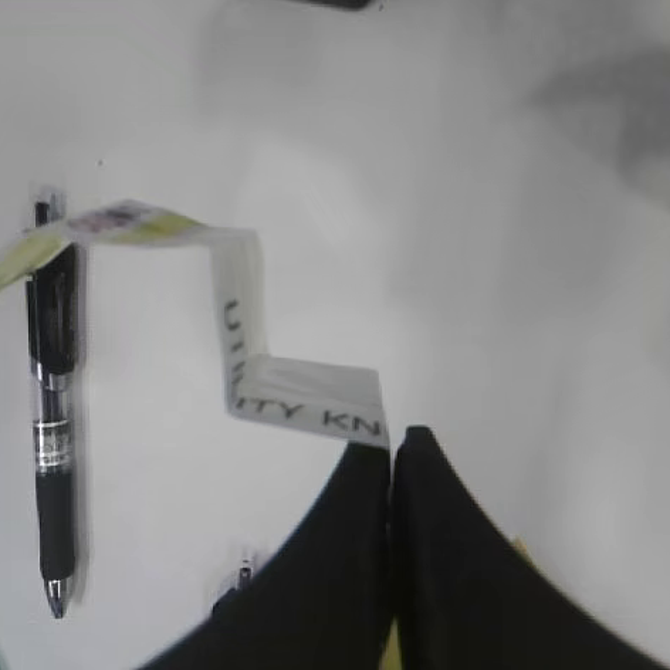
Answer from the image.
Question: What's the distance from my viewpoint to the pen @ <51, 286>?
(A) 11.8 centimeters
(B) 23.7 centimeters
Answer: (B)

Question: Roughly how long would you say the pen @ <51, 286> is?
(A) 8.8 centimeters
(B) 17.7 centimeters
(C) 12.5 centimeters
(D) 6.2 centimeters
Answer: (C)

